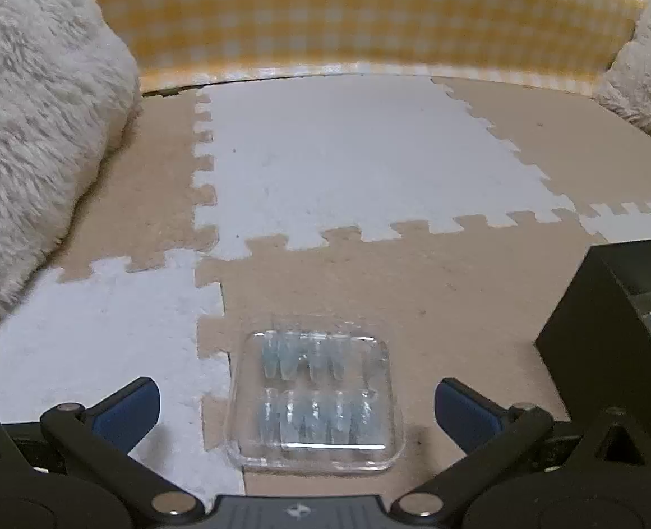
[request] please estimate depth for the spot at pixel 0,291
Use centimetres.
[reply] 18.3 cm
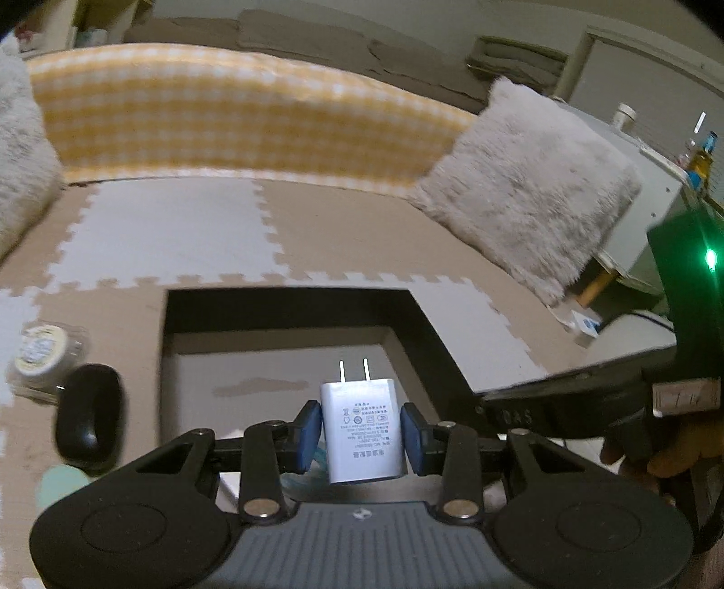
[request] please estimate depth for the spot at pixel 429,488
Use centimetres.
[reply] 23.0 cm
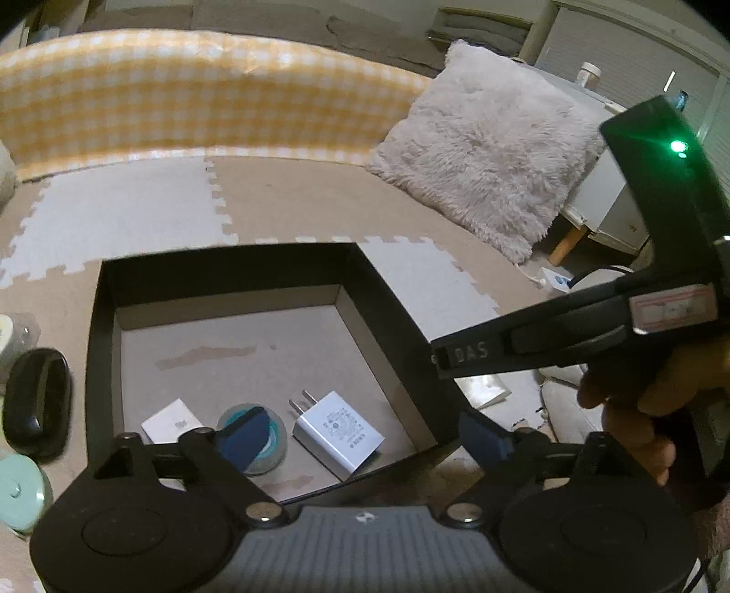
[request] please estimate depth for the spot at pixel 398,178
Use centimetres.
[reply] 59.2 cm
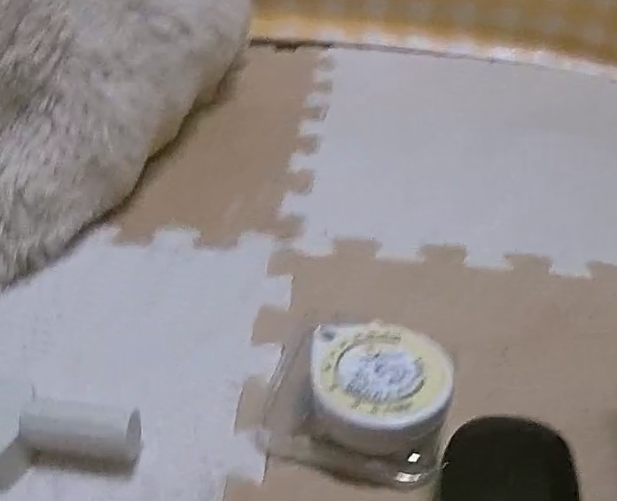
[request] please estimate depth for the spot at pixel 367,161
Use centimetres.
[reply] 41.9 cm
